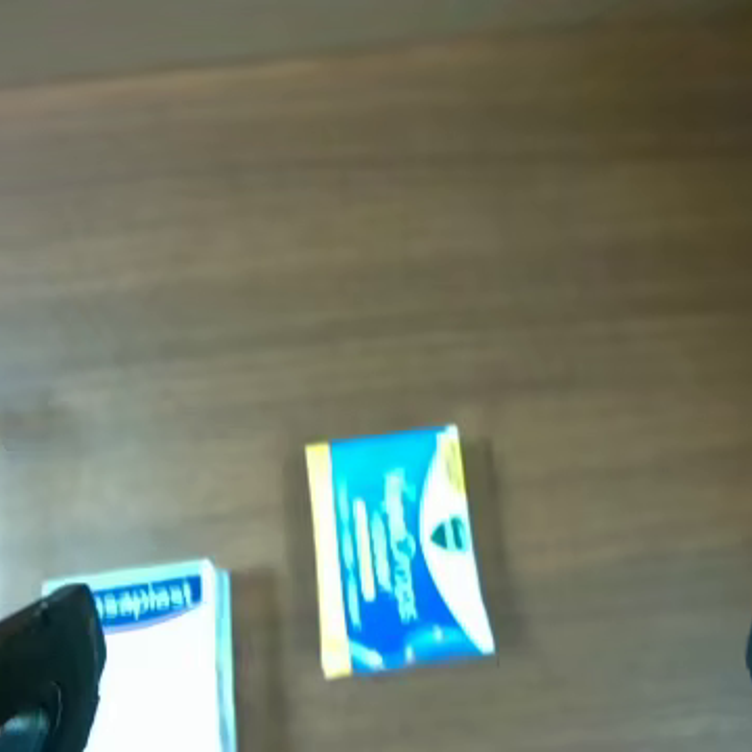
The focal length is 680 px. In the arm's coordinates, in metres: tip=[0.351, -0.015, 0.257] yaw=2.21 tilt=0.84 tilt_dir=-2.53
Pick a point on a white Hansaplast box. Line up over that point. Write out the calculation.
White Hansaplast box: pixel (163, 604)
Where the gripper would land: (424, 651)
Gap right in the image ≈ -0.121 m
Gap up in the image ≈ 0.019 m
Image right, in the arm's axes = (cos(yaw), sin(yaw)) = (cos(2.21), sin(2.21)) = (-0.597, 0.803)
Image up, in the arm's axes = (-sin(yaw), cos(yaw)) = (-0.803, -0.597)
Move = gap right * image right + gap up * image up = -0.121 * (-0.597, 0.803) + 0.019 * (-0.803, -0.597) = (0.057, -0.109) m
New position = tip + move = (0.351, -0.015) + (0.057, -0.109) = (0.408, -0.124) m
Length of the move = sqrt(0.057^2 + (-0.109)^2) = 0.123 m
Lined up before the move (within 0.02 m)? 0.123 >= 0.02, so no
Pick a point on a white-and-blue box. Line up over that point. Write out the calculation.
White-and-blue box: pixel (404, 619)
Where the gripper would land: (424, 651)
Gap right in the image ≈ -0.009 m
Gap up in the image ≈ 0.014 m
Image right, in the arm's axes = (cos(yaw), sin(yaw)) = (cos(2.21), sin(2.21)) = (-0.597, 0.803)
Image up, in the arm's axes = (-sin(yaw), cos(yaw)) = (-0.803, -0.597)
Move = gap right * image right + gap up * image up = -0.009 * (-0.597, 0.803) + 0.014 * (-0.803, -0.597) = (-0.006, -0.016) m
New position = tip + move = (0.351, -0.015) + (-0.006, -0.016) = (0.345, -0.031) m
Length of the move = sqrt((-0.006)^2 + (-0.016)^2) = 0.017 m
Lined up before the move (within 0.02 m)? 0.017 < 0.02, so yes
